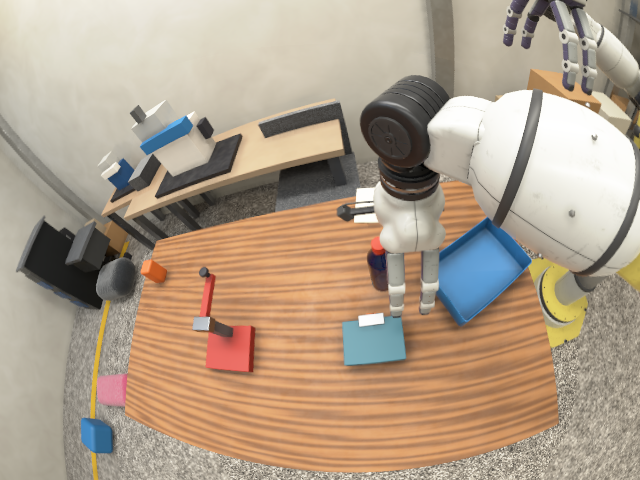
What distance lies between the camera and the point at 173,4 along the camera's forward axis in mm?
796

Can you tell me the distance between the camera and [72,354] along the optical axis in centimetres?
182.5

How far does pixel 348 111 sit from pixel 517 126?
1672mm

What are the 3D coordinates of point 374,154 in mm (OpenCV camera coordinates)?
(444, -696, 1917)

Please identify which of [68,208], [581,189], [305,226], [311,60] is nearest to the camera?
[581,189]

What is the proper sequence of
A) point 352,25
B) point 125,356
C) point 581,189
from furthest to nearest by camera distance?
point 125,356 → point 352,25 → point 581,189

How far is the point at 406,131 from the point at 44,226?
10.425ft

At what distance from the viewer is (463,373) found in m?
0.456

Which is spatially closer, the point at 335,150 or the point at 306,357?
the point at 306,357

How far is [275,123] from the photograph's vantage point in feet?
4.067

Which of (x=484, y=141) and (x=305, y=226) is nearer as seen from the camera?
(x=484, y=141)

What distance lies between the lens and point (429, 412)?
17.07 inches

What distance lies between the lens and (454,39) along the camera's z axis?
104.3 centimetres

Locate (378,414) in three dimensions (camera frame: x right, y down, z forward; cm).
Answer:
(13.4, 40.1, 46.5)

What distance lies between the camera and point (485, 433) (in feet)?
1.175

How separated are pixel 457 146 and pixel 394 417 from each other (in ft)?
1.827

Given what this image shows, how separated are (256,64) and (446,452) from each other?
6.341 ft

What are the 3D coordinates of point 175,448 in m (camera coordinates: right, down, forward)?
(-1.031, 1.488, 1.118)

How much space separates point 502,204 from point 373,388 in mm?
510

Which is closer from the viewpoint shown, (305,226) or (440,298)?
(440,298)

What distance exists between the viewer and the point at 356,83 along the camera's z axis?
54.91 inches

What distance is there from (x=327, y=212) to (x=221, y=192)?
176.9 cm

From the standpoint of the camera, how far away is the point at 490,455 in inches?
28.51
